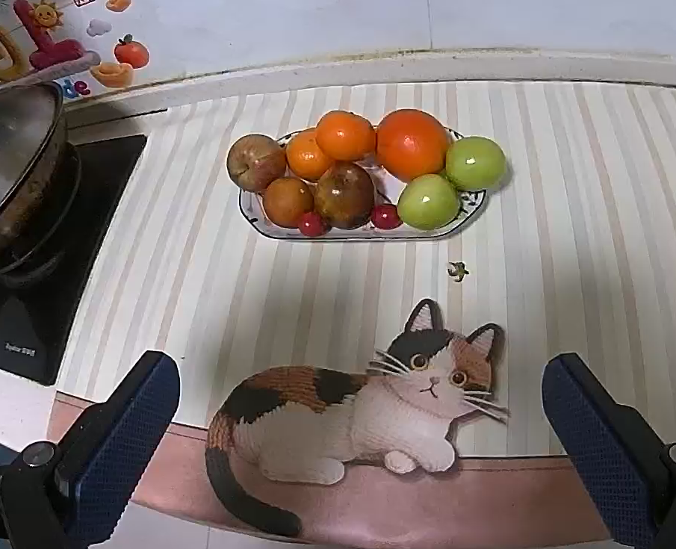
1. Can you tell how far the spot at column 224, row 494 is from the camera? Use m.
0.387 m.
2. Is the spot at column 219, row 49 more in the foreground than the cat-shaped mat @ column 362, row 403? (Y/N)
N.
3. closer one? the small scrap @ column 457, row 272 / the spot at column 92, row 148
The small scrap @ column 457, row 272.
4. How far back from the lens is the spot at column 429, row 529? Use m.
0.340 m.
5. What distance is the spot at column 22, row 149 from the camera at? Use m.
0.462 m.
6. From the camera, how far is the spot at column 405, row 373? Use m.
0.411 m.
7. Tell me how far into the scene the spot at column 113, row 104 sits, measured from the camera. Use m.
0.675 m.
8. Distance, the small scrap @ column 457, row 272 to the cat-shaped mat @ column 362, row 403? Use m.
0.158 m.
